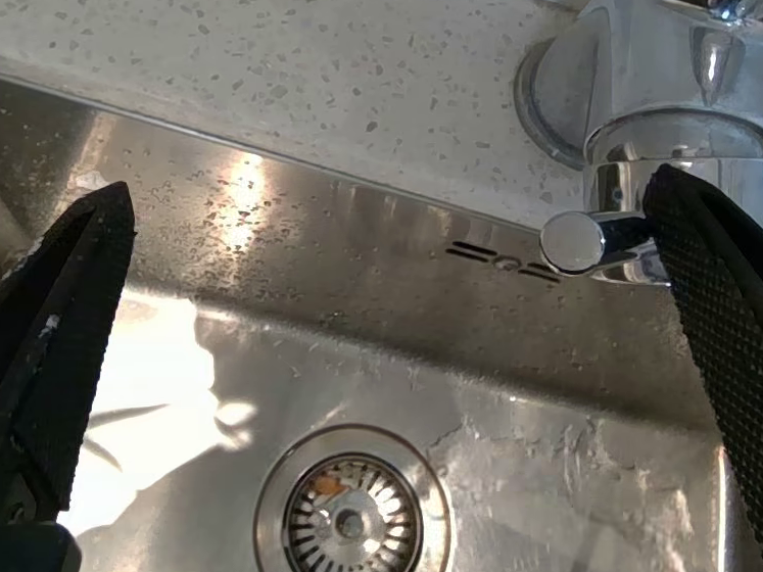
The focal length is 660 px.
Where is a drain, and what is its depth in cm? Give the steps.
Location: (353, 506)
Endpoints: (258, 504), (445, 504)
Size in the image = 445 - 258 = 187 px
Real size: about 11.5 cm
Distance from the camera = focal length * real size / size in the image = 660 * 11.5 / 187 = 40.6 cm
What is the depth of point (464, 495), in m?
0.41
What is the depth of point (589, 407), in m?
0.44
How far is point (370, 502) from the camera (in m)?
0.40
